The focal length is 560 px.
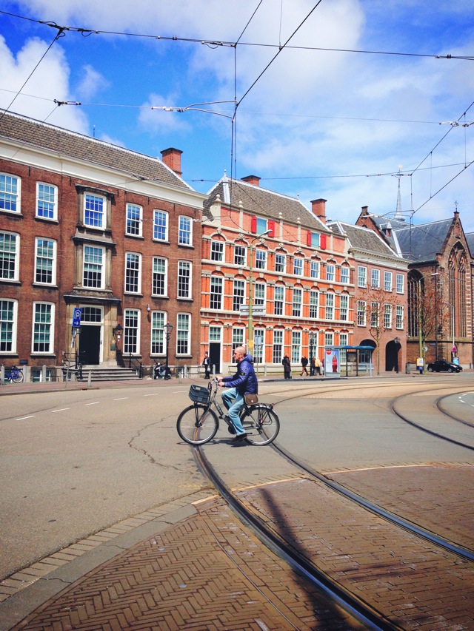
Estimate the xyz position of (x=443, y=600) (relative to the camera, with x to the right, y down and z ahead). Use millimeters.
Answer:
(1441, 1993, 3920)

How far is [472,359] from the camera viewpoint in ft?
237

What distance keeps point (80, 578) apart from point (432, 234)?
73.0 m

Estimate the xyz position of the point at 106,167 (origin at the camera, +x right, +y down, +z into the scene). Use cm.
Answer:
(-739, -837, 3170)

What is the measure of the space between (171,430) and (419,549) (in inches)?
288

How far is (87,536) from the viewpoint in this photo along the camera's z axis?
5.17 m

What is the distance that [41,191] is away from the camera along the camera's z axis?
29.3m

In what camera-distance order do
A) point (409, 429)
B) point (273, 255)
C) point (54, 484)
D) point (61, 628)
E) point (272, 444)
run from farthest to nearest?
point (273, 255) > point (409, 429) > point (272, 444) > point (54, 484) > point (61, 628)

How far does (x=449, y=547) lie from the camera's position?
16.0 feet

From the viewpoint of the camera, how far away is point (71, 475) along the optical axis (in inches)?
293

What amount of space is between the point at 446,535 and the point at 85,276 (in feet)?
92.3

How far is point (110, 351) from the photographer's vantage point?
3198cm

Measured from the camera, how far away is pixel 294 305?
149 feet

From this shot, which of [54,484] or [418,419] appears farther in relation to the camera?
[418,419]

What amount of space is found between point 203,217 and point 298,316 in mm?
12247

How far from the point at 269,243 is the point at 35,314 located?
782 inches

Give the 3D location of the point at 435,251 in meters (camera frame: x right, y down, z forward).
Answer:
(24.57, -7.99, 69.56)

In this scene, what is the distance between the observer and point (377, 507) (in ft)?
20.0

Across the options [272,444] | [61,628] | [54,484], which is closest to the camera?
[61,628]

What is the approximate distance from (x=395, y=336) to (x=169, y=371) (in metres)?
30.0

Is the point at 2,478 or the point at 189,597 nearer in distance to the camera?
the point at 189,597

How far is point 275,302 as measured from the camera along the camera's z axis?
43.7 meters

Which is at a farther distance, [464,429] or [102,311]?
[102,311]
